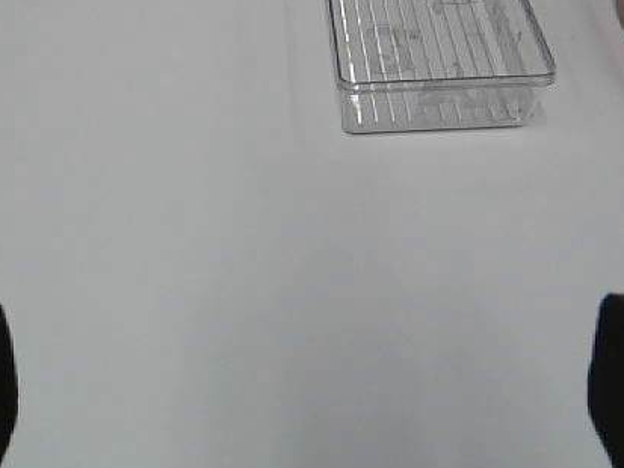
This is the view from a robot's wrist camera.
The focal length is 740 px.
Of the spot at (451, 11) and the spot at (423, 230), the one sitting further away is the spot at (451, 11).
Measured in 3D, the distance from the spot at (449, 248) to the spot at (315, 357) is 10 centimeters.
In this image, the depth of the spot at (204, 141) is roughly 47 centimeters.
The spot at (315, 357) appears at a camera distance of 39 centimeters.
